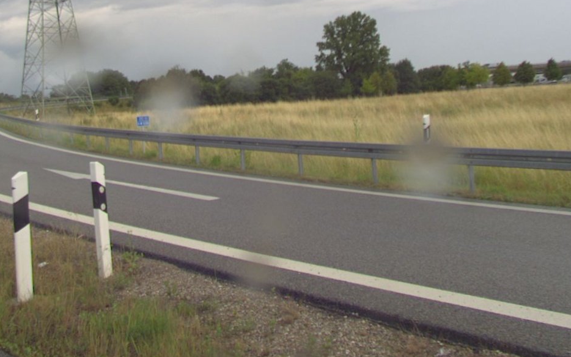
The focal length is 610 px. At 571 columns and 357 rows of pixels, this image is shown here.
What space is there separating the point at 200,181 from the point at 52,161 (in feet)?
23.9

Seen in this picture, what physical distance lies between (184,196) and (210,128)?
27838 millimetres

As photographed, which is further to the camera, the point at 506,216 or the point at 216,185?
the point at 216,185

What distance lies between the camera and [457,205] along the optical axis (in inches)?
388

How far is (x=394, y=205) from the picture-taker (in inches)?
381

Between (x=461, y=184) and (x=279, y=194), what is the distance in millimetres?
5117

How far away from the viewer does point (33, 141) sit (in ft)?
92.3

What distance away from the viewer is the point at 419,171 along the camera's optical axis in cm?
1503

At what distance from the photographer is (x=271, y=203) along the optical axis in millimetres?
9795

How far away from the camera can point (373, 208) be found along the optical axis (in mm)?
9395

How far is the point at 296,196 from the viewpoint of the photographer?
1073 centimetres

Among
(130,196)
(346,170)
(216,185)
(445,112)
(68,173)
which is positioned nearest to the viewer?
(130,196)

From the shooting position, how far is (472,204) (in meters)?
10.0

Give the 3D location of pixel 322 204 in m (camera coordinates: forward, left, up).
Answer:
(9.65, -0.55, -0.38)

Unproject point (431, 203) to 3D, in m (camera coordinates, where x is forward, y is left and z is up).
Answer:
(9.98, -2.26, -0.36)

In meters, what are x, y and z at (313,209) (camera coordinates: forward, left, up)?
(9.18, -0.39, -0.44)

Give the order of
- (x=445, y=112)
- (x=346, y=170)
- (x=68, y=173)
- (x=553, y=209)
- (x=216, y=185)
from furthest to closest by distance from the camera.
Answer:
(x=445, y=112) > (x=346, y=170) > (x=68, y=173) > (x=216, y=185) > (x=553, y=209)

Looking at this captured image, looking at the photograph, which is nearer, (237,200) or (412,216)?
(412,216)

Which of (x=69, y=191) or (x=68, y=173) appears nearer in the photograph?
(x=69, y=191)

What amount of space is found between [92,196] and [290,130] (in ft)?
62.3

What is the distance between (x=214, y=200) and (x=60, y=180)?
5.01 metres

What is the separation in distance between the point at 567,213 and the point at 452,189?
315 cm

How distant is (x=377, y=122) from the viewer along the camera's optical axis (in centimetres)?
3384
